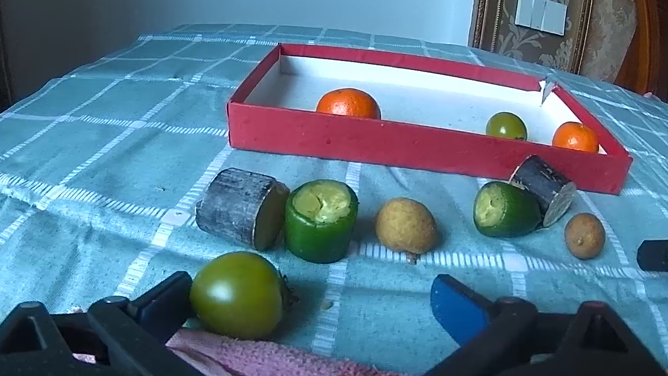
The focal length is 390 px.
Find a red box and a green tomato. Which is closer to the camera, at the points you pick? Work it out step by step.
Red box: at (438, 102), depth ≈ 37.3 cm
Green tomato: at (237, 294), depth ≈ 12.7 cm
Comparison: 12.7 < 37.3
Closer: green tomato
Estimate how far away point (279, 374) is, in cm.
11.5
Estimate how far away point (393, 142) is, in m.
0.248
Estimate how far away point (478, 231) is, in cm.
20.5
